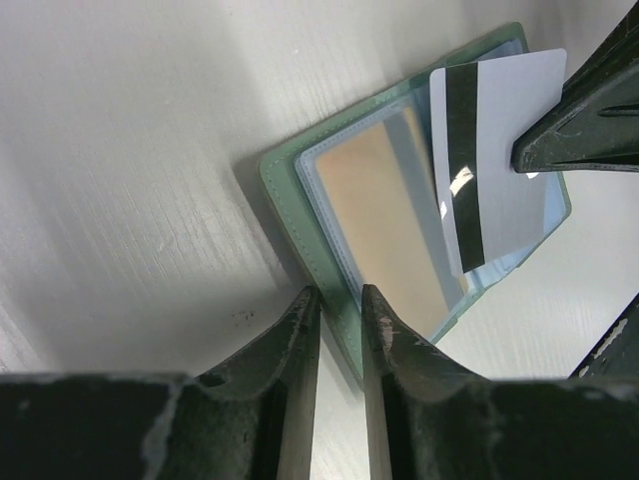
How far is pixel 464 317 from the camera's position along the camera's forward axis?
19.7 centimetres

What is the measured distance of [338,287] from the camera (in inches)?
5.97

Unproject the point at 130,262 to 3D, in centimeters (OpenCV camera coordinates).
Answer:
(-5.2, 0.6, 12.3)

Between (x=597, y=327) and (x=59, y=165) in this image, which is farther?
(x=597, y=327)

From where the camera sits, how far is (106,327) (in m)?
0.121

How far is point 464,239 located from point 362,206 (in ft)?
0.178

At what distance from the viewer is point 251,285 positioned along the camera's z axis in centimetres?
14.2

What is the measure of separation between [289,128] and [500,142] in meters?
0.087

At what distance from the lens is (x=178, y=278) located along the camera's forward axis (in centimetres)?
13.0

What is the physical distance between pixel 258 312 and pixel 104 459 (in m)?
0.113

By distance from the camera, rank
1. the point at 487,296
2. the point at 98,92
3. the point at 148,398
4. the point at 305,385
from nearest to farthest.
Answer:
the point at 148,398
the point at 305,385
the point at 98,92
the point at 487,296

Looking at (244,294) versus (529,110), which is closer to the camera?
(244,294)

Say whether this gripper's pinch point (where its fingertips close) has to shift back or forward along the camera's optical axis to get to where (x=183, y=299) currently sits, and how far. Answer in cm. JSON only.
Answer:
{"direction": "back", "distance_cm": 1.8}

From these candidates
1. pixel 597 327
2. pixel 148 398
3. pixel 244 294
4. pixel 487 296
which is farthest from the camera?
pixel 597 327

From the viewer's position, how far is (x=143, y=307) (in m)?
0.125

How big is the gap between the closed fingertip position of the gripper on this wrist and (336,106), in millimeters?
67

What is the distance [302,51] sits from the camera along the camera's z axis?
146 mm

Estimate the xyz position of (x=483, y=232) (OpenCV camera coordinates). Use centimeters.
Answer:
(7.1, -0.3, 18.2)

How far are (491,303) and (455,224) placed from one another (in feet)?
0.184

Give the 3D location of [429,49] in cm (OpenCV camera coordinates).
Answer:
(4.6, -7.9, 17.6)

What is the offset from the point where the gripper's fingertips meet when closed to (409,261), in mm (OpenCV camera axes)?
(28, -11, 17)

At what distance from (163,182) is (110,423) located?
10.2 cm

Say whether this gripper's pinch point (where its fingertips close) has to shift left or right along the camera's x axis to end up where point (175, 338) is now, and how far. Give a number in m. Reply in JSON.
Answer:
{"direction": "left", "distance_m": 0.050}

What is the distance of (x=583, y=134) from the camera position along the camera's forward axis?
0.164m

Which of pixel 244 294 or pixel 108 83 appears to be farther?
pixel 244 294

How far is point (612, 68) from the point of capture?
0.151m
